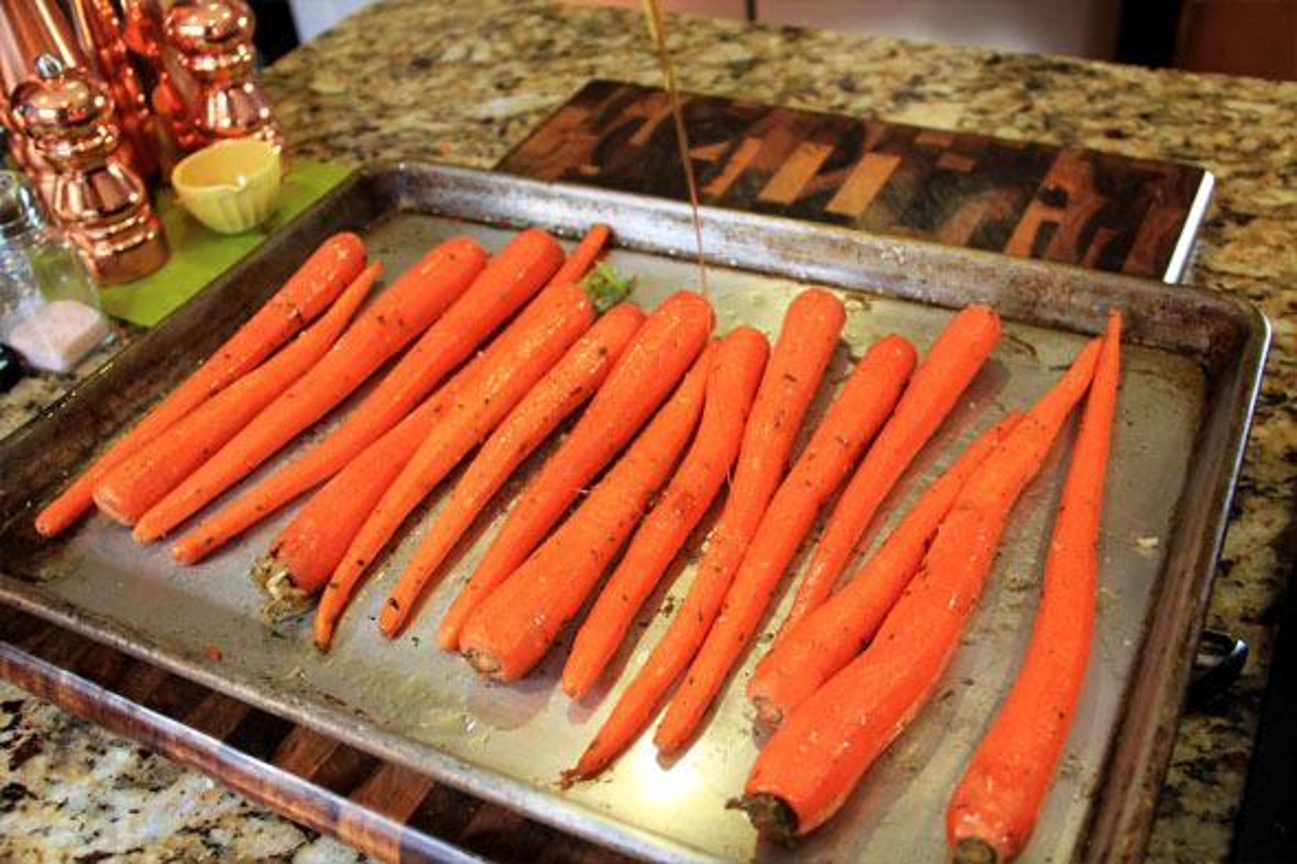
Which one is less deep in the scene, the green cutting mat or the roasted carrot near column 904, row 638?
The roasted carrot.
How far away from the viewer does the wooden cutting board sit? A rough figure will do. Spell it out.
Eighty-seven centimetres.
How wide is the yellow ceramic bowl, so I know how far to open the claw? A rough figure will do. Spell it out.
Five centimetres.
